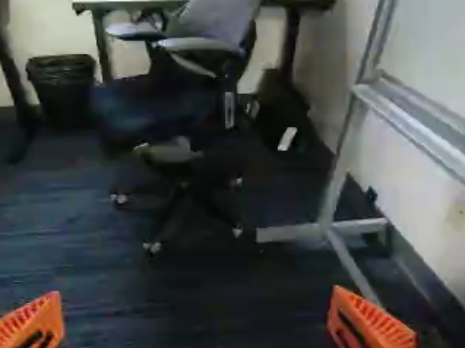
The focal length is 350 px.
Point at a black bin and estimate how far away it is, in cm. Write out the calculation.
Pixel: (63, 91)
Opposite edges: (59, 56), (59, 129)
Size in the image = 129 - 56 = 73 px
Physical size ~ 42.8 cm
Distance from the camera = focal length * physical size / size in the image = 350 * 42.8 / 73 = 205.2 cm
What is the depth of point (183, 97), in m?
1.25
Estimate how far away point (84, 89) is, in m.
2.11
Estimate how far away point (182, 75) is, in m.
1.38
